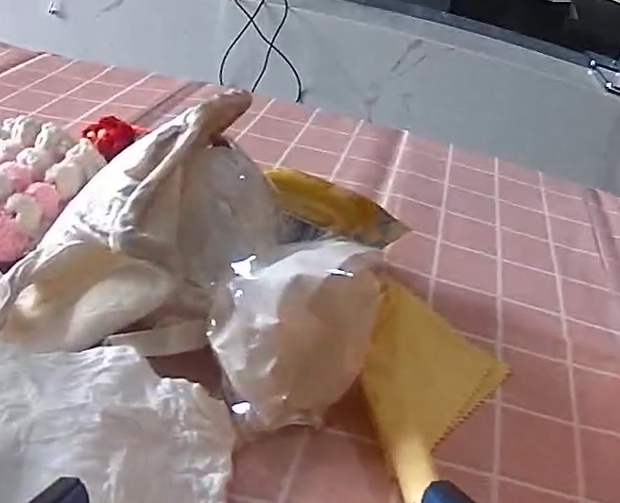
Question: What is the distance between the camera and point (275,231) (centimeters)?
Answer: 27.9 centimeters from the camera.

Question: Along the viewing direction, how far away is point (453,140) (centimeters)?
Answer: That's 153.2 centimeters.

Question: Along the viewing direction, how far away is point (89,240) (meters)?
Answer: Roughly 0.245 meters from the viewpoint.

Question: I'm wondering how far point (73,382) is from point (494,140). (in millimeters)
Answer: Looks like 1399 millimeters.

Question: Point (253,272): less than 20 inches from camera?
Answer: Yes

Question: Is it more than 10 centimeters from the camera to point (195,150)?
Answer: Yes

